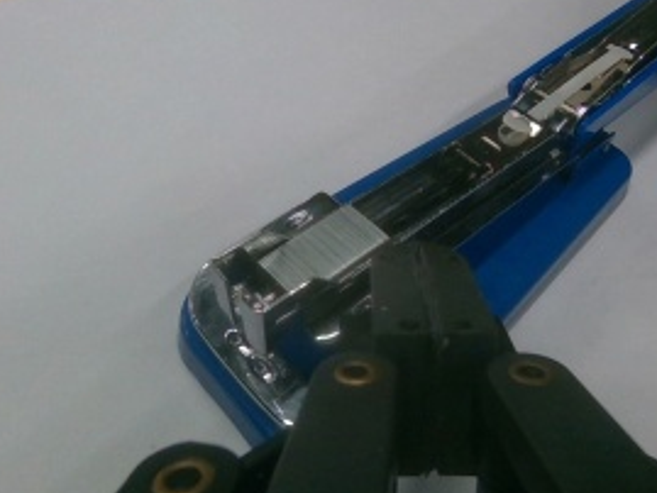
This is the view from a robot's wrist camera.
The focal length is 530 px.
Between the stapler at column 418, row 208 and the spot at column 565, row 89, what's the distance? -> ~6.2 centimetres
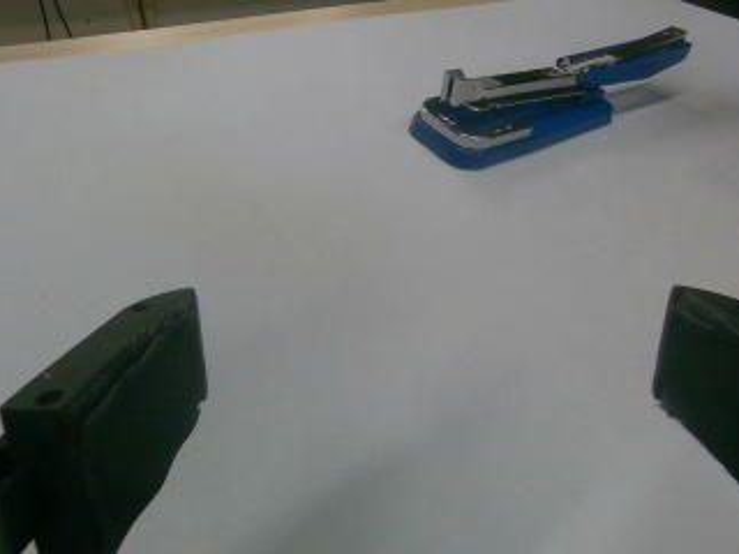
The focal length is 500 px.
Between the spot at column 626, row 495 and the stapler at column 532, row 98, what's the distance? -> ~21.7 centimetres
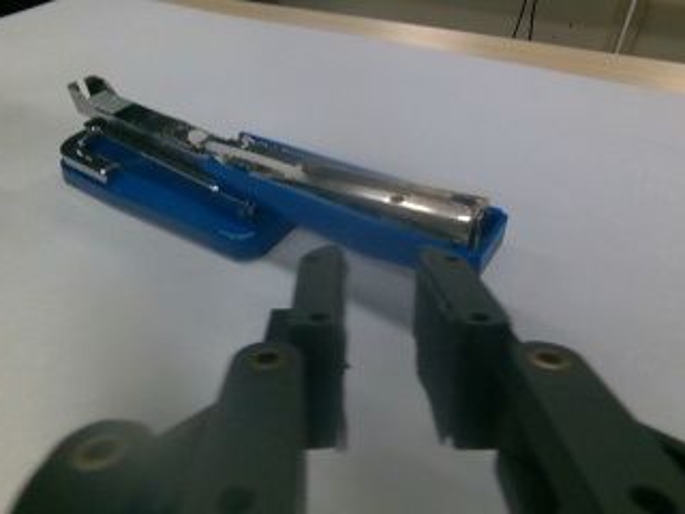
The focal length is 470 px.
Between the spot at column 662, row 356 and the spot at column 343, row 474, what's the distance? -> ~10.2 centimetres
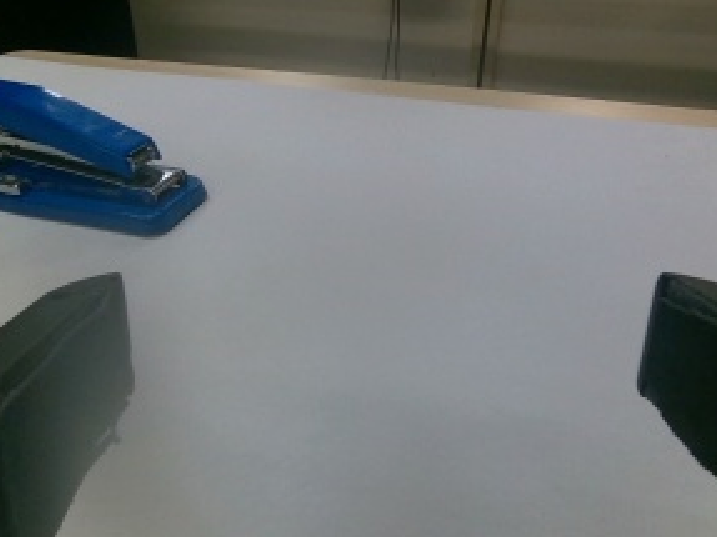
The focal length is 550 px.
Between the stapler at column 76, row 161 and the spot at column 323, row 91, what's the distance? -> ~21.1 centimetres
